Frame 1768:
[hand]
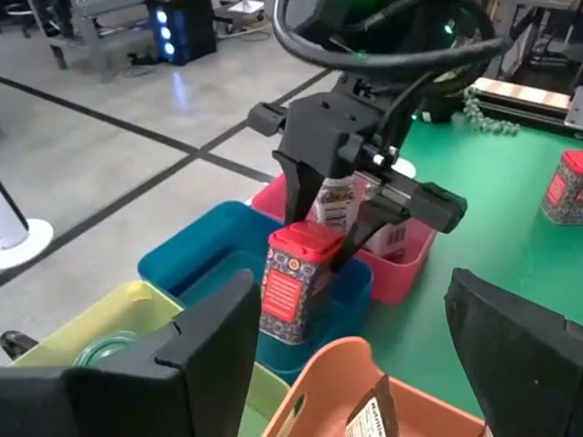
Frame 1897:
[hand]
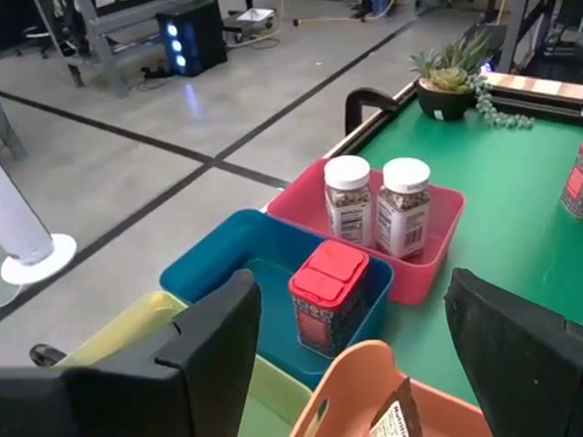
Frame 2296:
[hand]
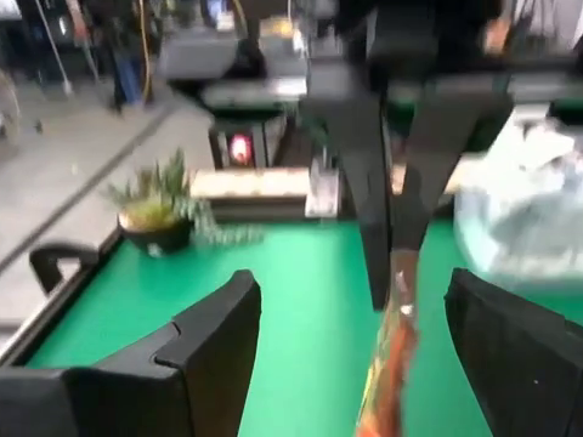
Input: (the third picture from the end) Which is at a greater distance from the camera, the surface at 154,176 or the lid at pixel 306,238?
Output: the surface at 154,176
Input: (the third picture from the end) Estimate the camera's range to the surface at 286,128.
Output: 0.292 metres
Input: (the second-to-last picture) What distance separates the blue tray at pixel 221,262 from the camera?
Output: 0.420 metres
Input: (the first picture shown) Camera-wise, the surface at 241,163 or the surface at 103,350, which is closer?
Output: the surface at 103,350
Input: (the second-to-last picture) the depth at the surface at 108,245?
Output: 1.922 metres
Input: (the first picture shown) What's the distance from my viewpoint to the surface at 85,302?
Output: 1.574 metres
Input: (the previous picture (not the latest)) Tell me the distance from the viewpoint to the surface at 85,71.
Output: 3.975 metres
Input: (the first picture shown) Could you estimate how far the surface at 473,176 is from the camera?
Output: 0.571 metres
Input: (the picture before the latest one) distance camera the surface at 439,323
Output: 0.377 metres
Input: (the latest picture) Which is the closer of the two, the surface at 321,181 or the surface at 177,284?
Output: the surface at 177,284
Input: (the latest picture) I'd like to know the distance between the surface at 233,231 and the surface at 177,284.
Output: 0.126 metres
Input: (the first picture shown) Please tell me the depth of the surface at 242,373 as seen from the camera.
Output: 0.087 metres
